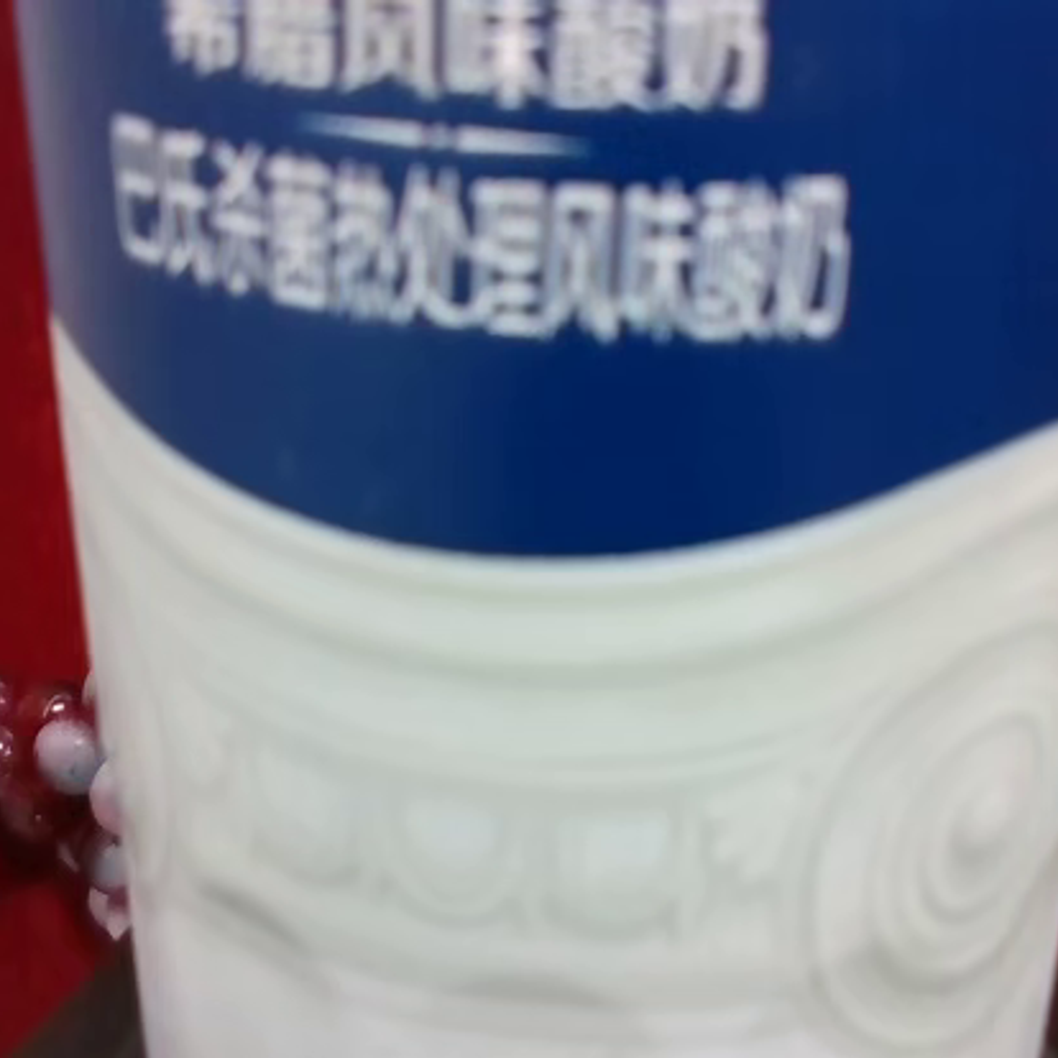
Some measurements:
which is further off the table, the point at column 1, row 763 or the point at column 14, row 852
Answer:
point at column 1, row 763
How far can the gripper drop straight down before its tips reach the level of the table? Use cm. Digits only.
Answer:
25.0
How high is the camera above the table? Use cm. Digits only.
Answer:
37.2
